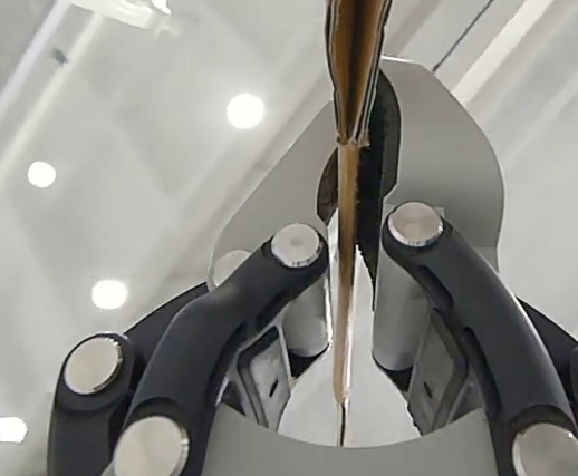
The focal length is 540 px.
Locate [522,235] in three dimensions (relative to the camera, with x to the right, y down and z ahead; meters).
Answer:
(1.779, 0.031, 4.151)

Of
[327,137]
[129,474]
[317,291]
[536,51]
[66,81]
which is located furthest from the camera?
[66,81]

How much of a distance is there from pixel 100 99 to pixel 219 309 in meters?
5.57

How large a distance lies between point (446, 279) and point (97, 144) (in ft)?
18.15

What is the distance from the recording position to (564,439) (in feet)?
0.21

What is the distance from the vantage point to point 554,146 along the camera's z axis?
12.435 ft

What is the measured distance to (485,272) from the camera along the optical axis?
0.08m

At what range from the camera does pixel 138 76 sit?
4947mm

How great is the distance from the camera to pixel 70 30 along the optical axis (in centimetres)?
441.8

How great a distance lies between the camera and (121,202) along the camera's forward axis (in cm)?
516.3

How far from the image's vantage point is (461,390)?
0.08 metres

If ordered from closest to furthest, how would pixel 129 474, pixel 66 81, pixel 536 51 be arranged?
1. pixel 129 474
2. pixel 536 51
3. pixel 66 81

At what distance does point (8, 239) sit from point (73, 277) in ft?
2.88

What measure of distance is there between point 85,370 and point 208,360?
0.061ft

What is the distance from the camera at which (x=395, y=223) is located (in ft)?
0.29

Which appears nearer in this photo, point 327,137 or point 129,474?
point 129,474

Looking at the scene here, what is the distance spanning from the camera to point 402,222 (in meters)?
0.09

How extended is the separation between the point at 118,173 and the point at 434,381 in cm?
531.2

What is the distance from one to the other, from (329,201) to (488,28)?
3.75 metres

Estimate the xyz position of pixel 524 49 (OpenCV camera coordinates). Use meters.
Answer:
(1.714, -1.351, 3.657)

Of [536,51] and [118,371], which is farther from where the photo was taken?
[536,51]

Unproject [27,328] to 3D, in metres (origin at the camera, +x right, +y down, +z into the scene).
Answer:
(-2.547, 0.815, 6.032)

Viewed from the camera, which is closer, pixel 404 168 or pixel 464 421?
pixel 464 421
